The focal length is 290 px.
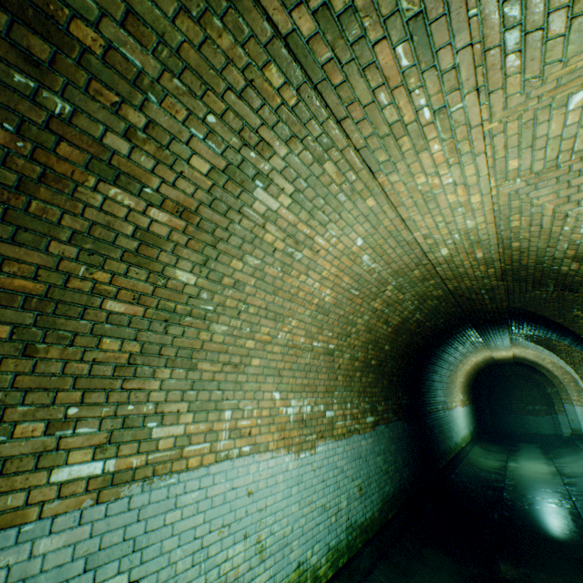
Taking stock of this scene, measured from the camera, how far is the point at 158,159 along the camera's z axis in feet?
6.27

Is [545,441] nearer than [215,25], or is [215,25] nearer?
[215,25]

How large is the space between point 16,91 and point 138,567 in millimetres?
3059

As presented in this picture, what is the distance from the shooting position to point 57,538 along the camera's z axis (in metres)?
1.79

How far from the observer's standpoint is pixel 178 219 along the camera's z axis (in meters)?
2.21

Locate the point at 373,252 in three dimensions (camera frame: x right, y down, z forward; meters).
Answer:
(1.07, -0.50, 3.80)

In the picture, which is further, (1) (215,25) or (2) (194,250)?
(2) (194,250)

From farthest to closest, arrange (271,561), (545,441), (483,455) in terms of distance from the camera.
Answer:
(545,441) > (483,455) > (271,561)

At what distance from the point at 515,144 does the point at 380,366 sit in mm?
4833

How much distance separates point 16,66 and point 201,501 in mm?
3215

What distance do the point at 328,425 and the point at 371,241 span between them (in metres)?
2.86

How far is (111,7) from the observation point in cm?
137

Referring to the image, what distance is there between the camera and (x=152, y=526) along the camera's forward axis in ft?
7.34

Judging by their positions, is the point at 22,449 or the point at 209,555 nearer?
the point at 22,449

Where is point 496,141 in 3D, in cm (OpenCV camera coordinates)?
(165, -121, 235)

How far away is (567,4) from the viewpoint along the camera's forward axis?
1436 millimetres

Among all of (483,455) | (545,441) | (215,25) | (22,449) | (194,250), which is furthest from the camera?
(545,441)

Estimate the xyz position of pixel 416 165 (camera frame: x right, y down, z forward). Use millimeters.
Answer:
(1039, -1047, 2418)

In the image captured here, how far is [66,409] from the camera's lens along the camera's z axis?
6.30ft

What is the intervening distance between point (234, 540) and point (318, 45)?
398 cm

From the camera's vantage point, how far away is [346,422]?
498cm

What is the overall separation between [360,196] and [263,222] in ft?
3.31

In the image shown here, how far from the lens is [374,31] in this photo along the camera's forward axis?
5.00ft
